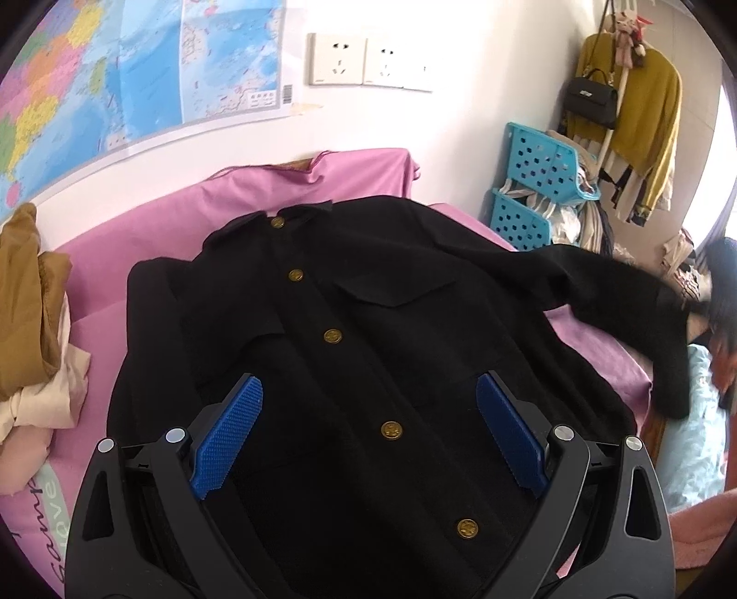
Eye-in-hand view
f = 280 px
- What's the camera's distance to the point at x=353, y=123? Round it. Reply in plain English.
- The point at x=353, y=123 appears at a camera distance of 39 centimetres.
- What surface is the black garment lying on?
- a bed with a pink sheet
- What's the distance from my viewpoint to the large black jacket at x=369, y=323? Round it. Reply in plain English.
- Relative to the camera, the large black jacket at x=369, y=323 sits at a depth of 23 centimetres.
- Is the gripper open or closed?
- open
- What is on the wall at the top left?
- a colourful map
- Along the viewing direction, how far away is the point at x=382, y=521? Round it. Reply in plain English.
- From the lens, the point at x=382, y=521 is about 13 centimetres away.
- is the point at x=426, y=96 further away than 72 centimetres from cam
- No
